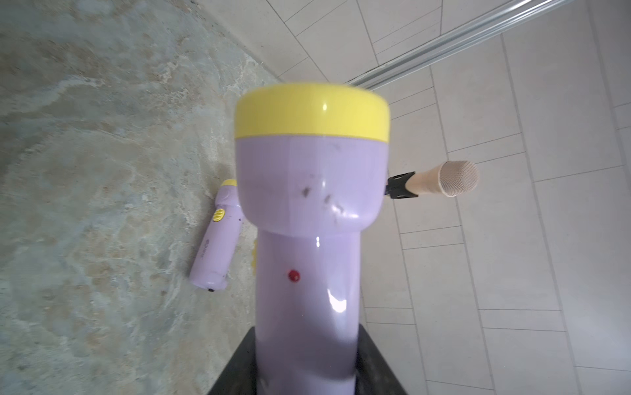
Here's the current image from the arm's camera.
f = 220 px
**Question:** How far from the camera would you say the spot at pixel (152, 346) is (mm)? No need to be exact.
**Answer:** 202 millimeters.

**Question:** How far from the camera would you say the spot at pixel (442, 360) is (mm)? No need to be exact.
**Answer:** 524 millimeters.

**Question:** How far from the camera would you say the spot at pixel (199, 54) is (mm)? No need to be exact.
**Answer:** 305 millimeters.

